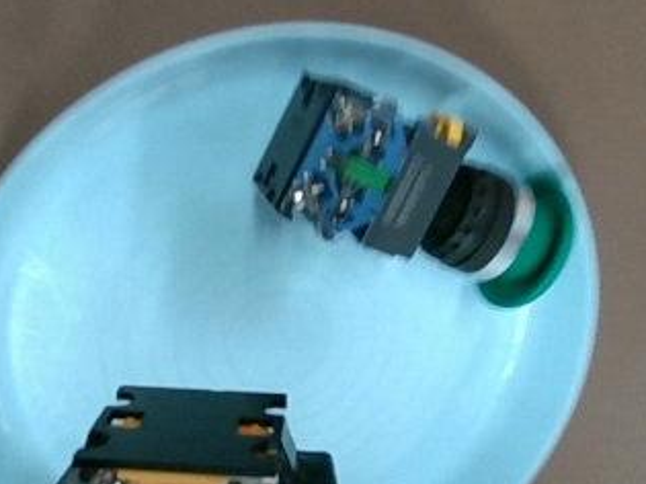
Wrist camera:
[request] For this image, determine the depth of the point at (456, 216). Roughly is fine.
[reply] 20cm.
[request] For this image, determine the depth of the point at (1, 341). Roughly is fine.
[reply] 21cm.
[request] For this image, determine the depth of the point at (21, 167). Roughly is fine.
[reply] 18cm.
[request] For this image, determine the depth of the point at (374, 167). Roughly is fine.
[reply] 19cm.
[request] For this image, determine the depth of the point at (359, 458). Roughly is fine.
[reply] 26cm.
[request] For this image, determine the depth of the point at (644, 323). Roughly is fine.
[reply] 27cm.
